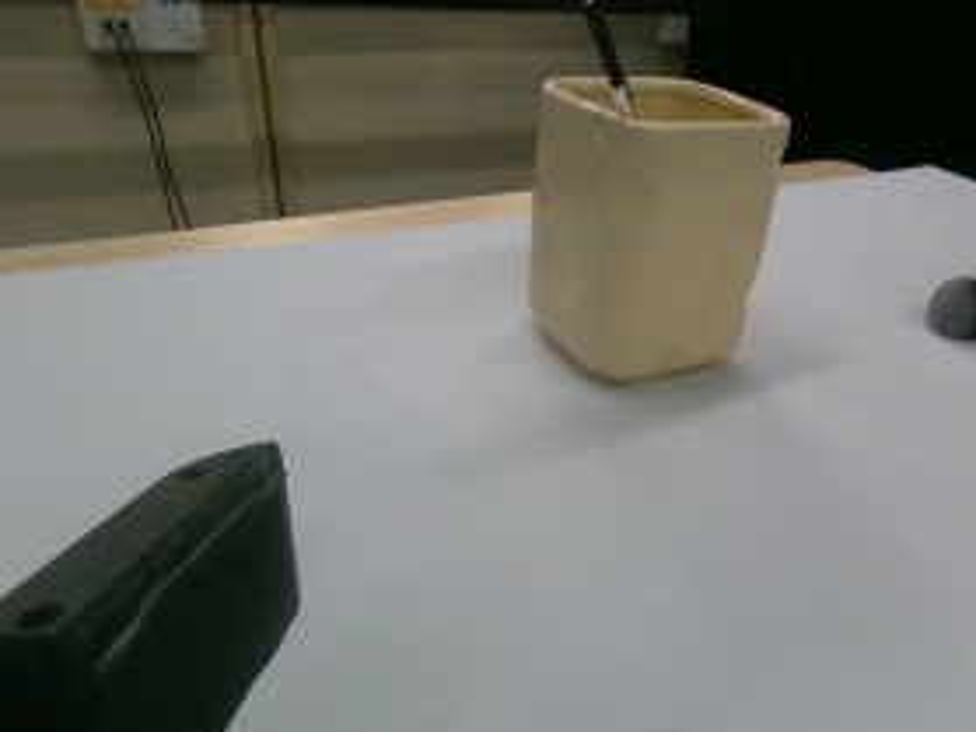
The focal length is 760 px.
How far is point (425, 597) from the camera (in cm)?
22.0
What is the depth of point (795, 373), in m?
0.350
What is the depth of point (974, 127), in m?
1.119
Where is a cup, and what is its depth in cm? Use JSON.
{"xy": [655, 222], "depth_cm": 27.9}
